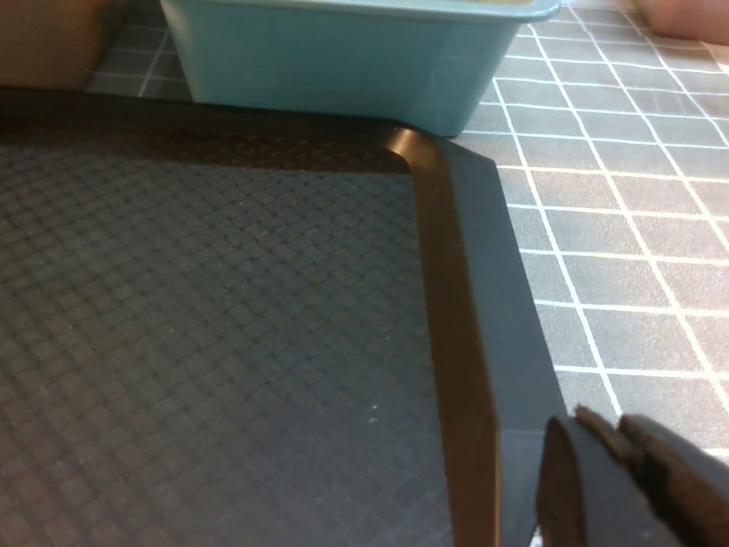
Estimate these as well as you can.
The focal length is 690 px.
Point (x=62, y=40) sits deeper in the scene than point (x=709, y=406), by 9.4 centimetres.
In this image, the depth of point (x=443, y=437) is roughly 26.4 centimetres.
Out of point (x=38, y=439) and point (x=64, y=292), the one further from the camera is point (x=64, y=292).
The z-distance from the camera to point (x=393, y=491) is 24.5 centimetres.
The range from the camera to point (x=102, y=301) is 29.8 centimetres.
